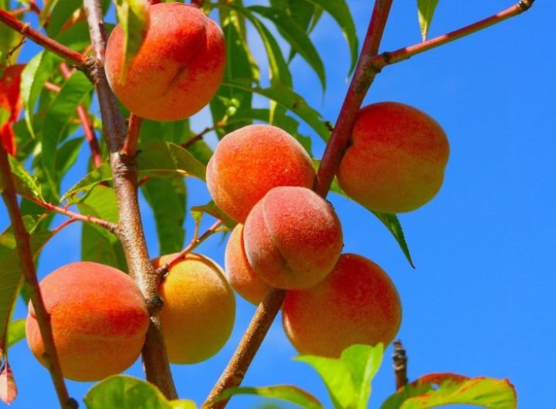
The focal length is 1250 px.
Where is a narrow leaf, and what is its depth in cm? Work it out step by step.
Position in the image: (60, 122)
Endpoints: (52, 191), (77, 72)
Apparent size = sqrt((77 - 52)^2 + (191 - 72)^2) = 122 px
Physical size ≈ 8.3 cm
Distance from the camera = focal length * physical size / apparent size = 1250 * 8.3 / 122 = 85.0 cm
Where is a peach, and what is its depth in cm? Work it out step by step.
Position in the image: (90, 320)
Endpoints: (70, 265), (112, 374)
Apparent size = sqrt((112 - 70)^2 + (374 - 265)^2) = 117 px
Physical size ≈ 5.7 cm
Distance from the camera = focal length * physical size / apparent size = 1250 * 5.7 / 117 = 60.9 cm
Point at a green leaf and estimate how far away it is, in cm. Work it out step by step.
Position in the image: (147, 167)
Endpoints: (62, 196), (194, 157)
Apparent size = sqrt((194 - 62)^2 + (196 - 157)^2) = 138 px
Physical size ≈ 7.8 cm
Distance from the camera = focal length * physical size / apparent size = 1250 * 7.8 / 138 = 70.7 cm
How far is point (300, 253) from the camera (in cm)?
56.1
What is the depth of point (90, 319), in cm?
60.4
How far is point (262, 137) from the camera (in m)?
0.604
